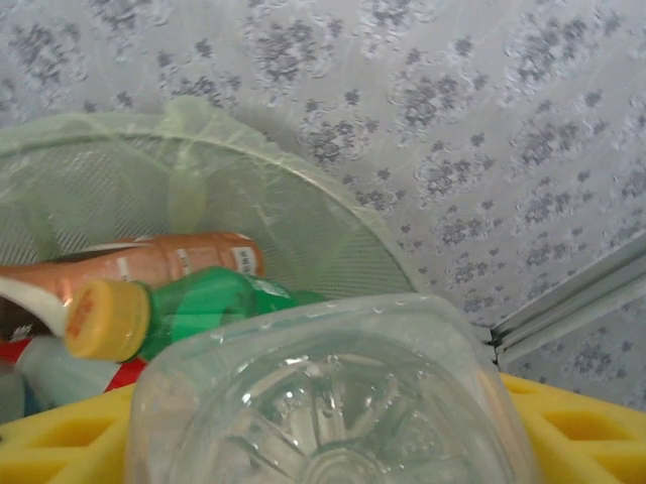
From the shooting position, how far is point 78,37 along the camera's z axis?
0.281 meters

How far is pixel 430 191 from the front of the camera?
1.274 ft

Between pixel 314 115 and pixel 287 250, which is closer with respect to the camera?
pixel 287 250

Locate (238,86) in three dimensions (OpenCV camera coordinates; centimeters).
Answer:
(-6.7, -12.2, 30.7)

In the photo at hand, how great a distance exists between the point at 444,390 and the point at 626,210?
17.44 inches

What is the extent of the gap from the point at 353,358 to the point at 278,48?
270 millimetres

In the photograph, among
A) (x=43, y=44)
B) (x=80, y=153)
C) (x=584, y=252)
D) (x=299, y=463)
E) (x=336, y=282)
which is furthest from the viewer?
(x=584, y=252)

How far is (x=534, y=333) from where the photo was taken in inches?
22.06

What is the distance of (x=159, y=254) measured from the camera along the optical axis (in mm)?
216

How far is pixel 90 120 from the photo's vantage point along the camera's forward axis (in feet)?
0.632

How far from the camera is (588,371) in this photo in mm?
484

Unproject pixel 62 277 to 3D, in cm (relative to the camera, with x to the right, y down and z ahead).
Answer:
(-12.4, 1.7, 18.4)

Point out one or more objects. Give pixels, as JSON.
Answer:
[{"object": "clear plastic bottle", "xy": [324, 393]}]

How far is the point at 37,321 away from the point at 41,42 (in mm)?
225

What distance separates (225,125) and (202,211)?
0.057m

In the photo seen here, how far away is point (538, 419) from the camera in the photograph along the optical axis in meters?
0.066

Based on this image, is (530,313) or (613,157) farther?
(530,313)

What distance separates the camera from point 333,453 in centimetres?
6.1
